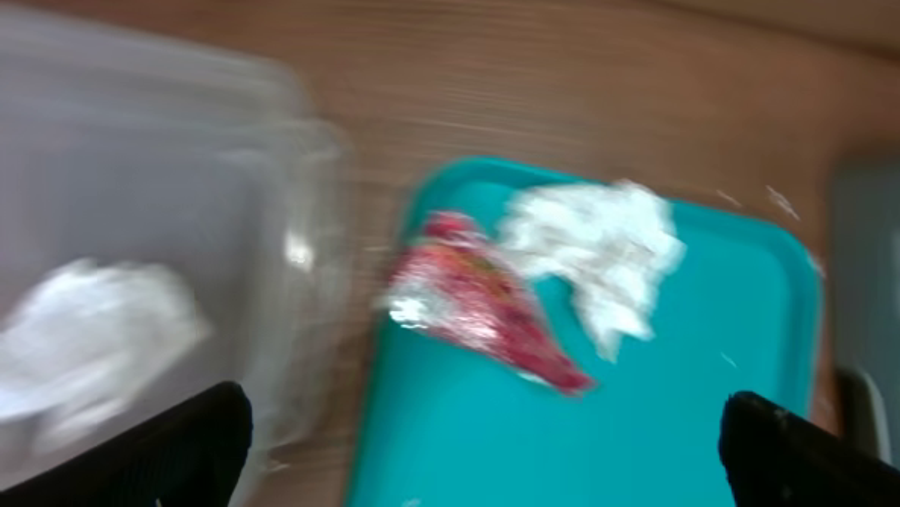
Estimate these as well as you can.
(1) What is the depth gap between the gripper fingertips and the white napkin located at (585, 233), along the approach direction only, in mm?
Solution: Close to 204mm.
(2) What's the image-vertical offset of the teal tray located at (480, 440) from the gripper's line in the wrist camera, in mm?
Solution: I'd say 184mm down.
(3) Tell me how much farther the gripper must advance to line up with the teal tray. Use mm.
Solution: About 154mm.
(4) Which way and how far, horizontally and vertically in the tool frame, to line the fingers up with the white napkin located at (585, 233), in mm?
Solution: It's 61mm right and 61mm down.
